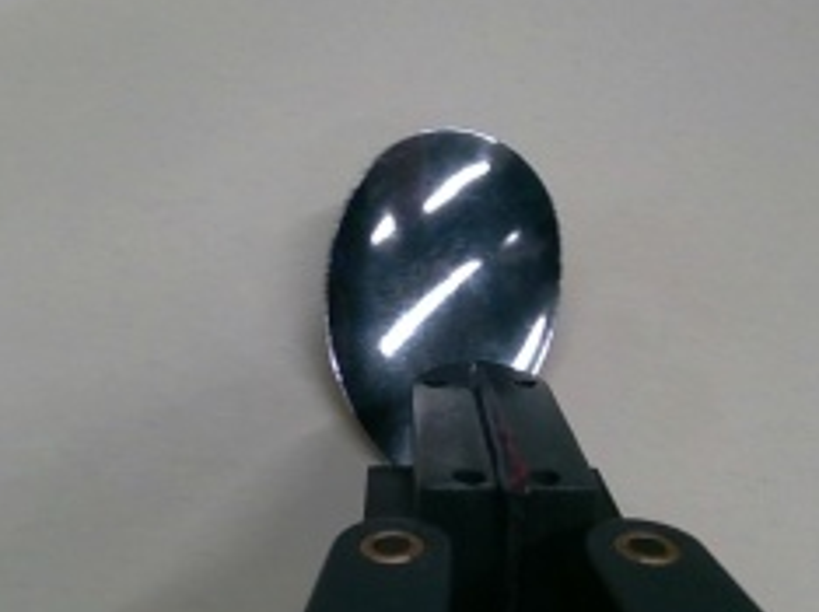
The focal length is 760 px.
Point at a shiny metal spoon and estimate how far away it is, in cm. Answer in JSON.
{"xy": [453, 267], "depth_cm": 10.3}
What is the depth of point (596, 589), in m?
0.069
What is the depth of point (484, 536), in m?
0.078
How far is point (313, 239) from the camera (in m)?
0.134
